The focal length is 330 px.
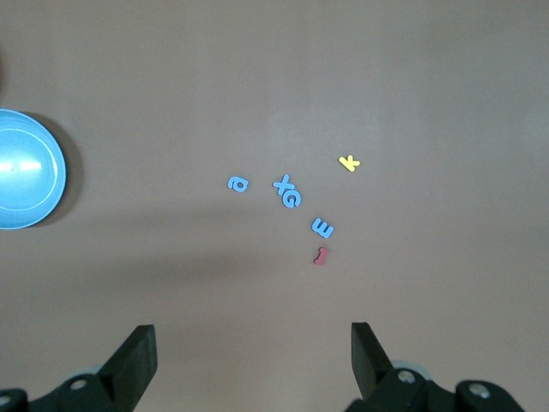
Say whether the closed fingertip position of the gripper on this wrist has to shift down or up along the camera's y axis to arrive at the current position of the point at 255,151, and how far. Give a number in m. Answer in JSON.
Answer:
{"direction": "up", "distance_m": 0.157}

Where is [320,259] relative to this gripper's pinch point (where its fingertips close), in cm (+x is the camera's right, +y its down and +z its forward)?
(9.1, 3.5, 44.1)

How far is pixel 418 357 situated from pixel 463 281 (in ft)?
0.558

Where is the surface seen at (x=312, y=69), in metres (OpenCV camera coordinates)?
(0.062, -0.238, 0.569)

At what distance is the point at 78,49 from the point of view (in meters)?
0.548

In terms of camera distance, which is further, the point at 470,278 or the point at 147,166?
the point at 470,278

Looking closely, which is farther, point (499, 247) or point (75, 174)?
point (499, 247)

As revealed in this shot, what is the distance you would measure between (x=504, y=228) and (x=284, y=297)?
1.418 feet

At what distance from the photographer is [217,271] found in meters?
0.601

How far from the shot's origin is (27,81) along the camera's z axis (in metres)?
0.550

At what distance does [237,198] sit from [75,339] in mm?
394

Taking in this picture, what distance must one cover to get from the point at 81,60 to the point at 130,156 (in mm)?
176

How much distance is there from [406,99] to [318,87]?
0.157m

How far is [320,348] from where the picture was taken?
2.056 ft

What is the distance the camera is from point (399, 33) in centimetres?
56.9

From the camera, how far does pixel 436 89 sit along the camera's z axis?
582 millimetres

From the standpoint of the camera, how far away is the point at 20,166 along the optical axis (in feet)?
1.839

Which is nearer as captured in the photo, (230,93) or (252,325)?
(230,93)

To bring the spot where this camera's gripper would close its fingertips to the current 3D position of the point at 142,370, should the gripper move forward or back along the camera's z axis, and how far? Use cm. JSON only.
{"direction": "back", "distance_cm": 3.0}

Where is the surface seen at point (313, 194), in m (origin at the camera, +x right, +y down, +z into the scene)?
(0.066, -0.023, 0.594)

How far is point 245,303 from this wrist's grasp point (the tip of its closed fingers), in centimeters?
46.4

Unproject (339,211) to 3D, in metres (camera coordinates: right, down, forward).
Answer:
(0.113, 0.008, 0.599)

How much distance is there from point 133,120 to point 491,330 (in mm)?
771

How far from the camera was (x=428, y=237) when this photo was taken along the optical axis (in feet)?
2.008

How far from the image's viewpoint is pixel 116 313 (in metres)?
0.601
